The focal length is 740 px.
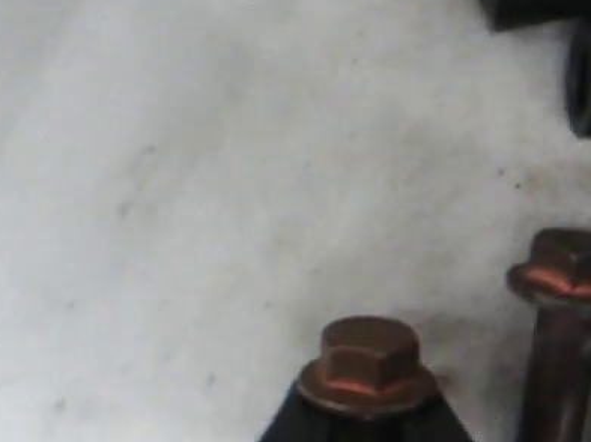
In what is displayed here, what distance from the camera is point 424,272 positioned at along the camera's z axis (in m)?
0.139

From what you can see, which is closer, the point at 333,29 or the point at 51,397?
the point at 333,29

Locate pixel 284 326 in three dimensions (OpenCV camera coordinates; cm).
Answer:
(-0.2, 2.1, 14.6)

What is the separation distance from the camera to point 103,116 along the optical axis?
141 mm

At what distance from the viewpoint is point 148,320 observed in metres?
0.149

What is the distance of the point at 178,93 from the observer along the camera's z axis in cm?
13.8

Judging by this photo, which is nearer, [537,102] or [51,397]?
[537,102]

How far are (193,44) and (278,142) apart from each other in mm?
23

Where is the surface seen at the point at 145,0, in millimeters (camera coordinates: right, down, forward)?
(-26, -39, 134)

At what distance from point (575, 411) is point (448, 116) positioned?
58 mm

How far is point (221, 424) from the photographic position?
0.152m

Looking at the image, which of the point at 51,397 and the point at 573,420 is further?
the point at 51,397

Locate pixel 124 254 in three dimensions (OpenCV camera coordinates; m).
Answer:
(-0.033, 0.007, 0.147)

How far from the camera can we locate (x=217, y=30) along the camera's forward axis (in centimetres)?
13.4

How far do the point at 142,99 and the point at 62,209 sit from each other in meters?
0.027

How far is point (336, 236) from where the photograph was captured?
14.0 cm

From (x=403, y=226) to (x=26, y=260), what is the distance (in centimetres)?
7.4

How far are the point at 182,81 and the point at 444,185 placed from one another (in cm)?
5.1

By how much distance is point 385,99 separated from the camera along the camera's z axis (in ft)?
0.435

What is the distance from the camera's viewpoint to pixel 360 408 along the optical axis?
0.100 meters

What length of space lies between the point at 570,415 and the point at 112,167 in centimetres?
9.6
